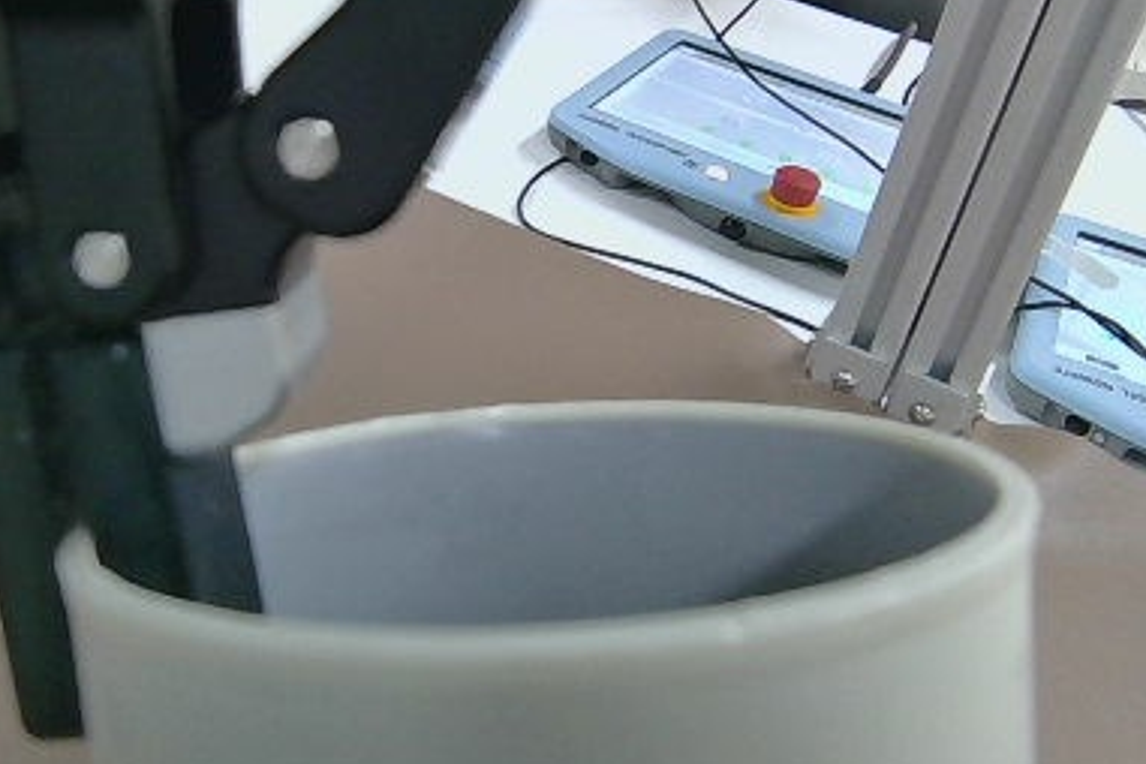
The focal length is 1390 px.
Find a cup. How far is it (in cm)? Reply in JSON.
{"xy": [621, 708], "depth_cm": 9.9}
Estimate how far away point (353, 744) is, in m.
0.101
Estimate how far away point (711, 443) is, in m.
0.160
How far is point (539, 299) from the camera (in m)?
0.609
